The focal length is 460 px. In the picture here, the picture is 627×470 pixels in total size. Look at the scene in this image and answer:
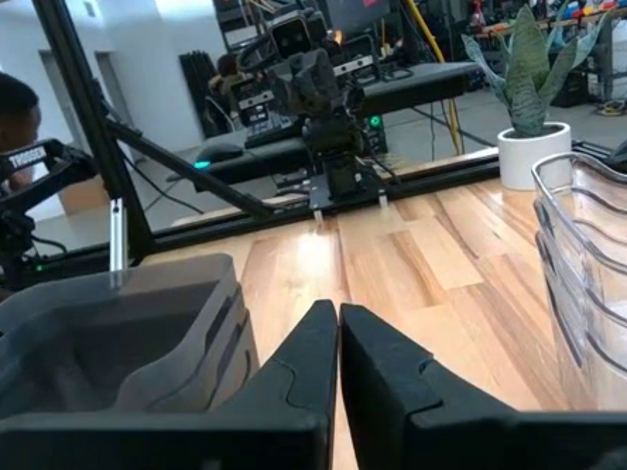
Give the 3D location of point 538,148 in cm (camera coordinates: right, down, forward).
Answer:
(31.0, -11.9, 63.8)

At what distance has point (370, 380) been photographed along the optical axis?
0.258 feet

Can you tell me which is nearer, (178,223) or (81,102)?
(81,102)

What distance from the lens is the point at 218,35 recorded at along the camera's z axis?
14.405 feet

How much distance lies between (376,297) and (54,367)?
303 millimetres

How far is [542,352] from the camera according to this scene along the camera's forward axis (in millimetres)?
349

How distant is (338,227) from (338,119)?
0.167 meters

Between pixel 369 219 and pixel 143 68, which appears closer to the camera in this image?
pixel 369 219

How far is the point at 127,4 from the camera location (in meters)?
4.273

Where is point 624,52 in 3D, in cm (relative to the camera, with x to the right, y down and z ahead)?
(243.9, -142.8, 364.7)

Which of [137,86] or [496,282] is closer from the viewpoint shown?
[496,282]

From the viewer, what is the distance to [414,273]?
510 mm

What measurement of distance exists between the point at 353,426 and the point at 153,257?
0.737m

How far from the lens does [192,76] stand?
447.8cm

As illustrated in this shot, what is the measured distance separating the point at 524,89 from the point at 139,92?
4578 millimetres

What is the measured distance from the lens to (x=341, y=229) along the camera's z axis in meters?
0.689

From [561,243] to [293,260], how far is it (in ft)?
1.352

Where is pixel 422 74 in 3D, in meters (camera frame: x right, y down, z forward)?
(0.267, -0.394, 1.127)

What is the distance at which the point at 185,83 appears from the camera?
4.501 m

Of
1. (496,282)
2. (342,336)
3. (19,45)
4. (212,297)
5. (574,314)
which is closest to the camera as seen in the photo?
(342,336)

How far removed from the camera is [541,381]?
321 millimetres

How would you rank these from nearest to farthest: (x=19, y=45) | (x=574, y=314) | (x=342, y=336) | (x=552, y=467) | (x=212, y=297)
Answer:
(x=552, y=467) → (x=342, y=336) → (x=574, y=314) → (x=212, y=297) → (x=19, y=45)

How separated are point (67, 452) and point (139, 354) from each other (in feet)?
1.220
